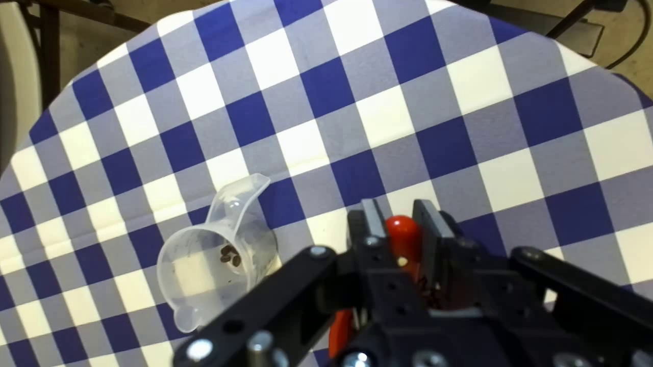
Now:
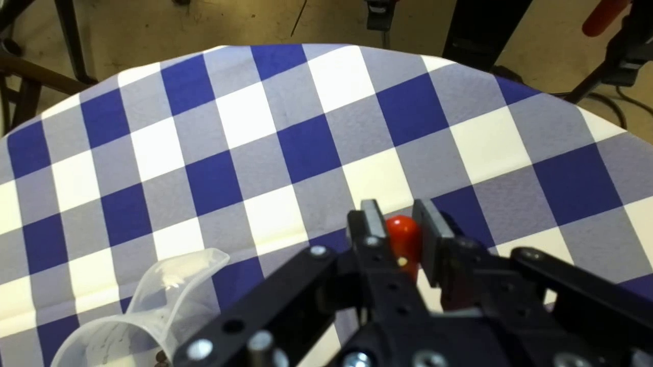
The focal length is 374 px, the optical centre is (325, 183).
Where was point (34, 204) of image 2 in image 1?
[106, 140]
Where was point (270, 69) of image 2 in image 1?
[291, 15]
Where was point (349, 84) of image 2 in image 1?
[360, 27]
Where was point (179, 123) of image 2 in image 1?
[216, 68]
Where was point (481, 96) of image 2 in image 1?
[475, 36]
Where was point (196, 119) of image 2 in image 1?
[230, 63]
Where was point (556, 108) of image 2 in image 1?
[539, 46]
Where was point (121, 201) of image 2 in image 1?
[176, 136]
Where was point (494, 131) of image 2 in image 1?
[484, 68]
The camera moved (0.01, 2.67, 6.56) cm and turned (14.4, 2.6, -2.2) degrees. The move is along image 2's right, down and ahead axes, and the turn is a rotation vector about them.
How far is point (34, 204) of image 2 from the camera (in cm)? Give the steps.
Match in image 1: (106, 140)
Lens distortion: small
With the camera's turn undone = (106, 140) rotated by (-14.4, -2.6, 2.2) degrees = (83, 226)
Disparity in x = 83 - 34 = 49 px
Pixels from centre = 83 - 325 = -242 px
Depth = (focal length × move right - pixels from centre × move ahead) / disparity = (374 × 0.01 - (-242) × 6.56) / 49 = (3.74 - (-1587.52)) / 49 = 1591.26 / 49 = 32.5 cm
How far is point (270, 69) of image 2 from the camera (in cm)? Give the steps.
Match in image 1: (291, 15)
Lens distortion: small
With the camera's turn undone = (291, 15) rotated by (-14.4, -2.6, 2.2) degrees = (281, 117)
Disparity in y = 117 - 69 = 48 px
Pixels from centre = 117 - 183 = -66 px
Depth = (focal length × move down - pixels from centre × move ahead) / disparity = (374 × 2.67 - (-66) × 6.56) / 48 = (998.58 - (-432.96)) / 48 = 1431.54 / 48 = 29.8 cm
